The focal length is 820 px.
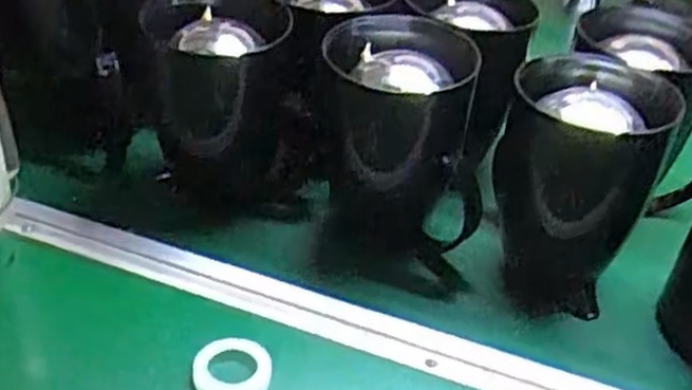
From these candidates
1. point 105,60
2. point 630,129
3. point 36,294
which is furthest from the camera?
point 105,60

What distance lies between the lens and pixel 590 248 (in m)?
0.707

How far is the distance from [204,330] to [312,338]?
87 mm

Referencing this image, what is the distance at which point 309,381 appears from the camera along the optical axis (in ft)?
2.058

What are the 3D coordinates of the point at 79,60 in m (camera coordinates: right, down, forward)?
(-0.265, -0.133, 0.814)

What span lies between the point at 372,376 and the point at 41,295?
0.288 meters

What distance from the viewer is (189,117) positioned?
0.795 m

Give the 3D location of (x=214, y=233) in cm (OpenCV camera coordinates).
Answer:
(-13.8, 4.0, 86.3)

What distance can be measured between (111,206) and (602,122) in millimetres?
496

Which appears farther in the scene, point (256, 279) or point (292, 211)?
point (292, 211)

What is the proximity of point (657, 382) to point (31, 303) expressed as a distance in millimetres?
530

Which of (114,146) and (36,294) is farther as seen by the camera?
(114,146)

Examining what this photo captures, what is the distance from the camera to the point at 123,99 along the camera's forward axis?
80.7cm

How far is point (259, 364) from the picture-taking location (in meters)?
0.618

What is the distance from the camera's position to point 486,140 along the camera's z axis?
725mm

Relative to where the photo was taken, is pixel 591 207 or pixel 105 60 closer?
pixel 591 207

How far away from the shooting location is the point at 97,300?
688 millimetres

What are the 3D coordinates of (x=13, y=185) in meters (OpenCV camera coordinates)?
(-0.293, -0.008, 0.721)

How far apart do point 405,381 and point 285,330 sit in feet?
0.347

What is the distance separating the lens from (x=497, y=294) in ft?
2.401

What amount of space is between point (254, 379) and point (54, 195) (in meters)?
0.355

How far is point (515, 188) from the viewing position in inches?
27.42

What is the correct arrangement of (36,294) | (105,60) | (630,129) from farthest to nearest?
(105,60), (36,294), (630,129)
